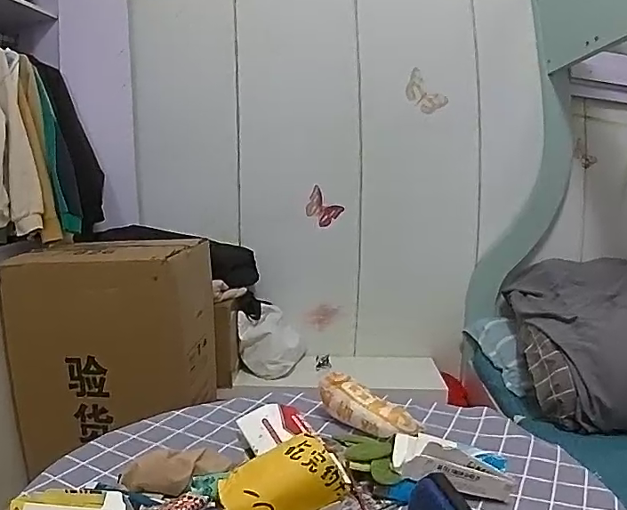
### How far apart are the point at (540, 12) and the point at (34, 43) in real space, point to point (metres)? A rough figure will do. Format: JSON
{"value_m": 1.7}

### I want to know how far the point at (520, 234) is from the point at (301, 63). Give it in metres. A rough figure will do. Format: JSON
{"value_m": 0.9}

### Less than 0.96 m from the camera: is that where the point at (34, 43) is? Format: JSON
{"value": false}

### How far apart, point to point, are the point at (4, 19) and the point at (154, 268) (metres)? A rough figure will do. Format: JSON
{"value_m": 1.1}

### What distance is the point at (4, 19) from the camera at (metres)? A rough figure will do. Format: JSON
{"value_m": 1.5}

